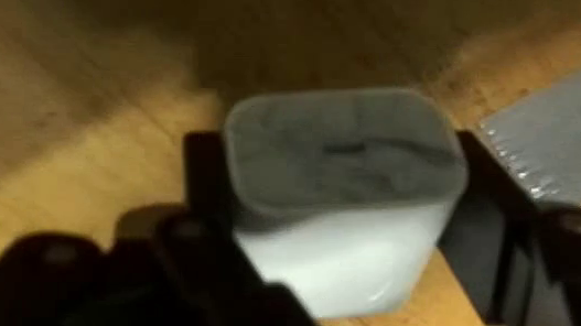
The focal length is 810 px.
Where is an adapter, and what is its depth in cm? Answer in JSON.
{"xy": [335, 238], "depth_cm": 14.6}
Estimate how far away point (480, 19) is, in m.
0.182
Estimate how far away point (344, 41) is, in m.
0.185
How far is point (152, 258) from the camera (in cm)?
12.3
